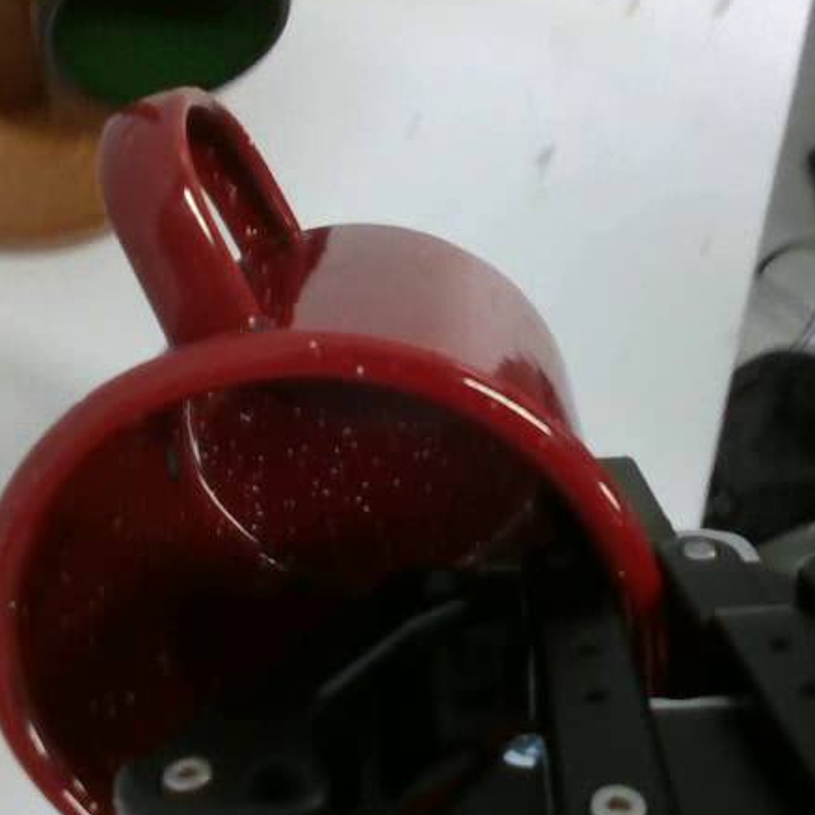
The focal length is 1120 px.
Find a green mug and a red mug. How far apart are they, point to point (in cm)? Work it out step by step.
Green mug: pixel (138, 21), depth ≈ 38.8 cm
Red mug: pixel (350, 419), depth ≈ 20.8 cm
Difference across the image ≈ 15.5 cm
Depth difference = 38.8 − 20.8 = 18.0 cm
Distance = √(difference across the image² + depth difference²) = √(15.5² + 18.0²) = 23.8 cm
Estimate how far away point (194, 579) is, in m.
0.200
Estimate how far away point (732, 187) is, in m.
0.484
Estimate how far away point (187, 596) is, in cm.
19.6
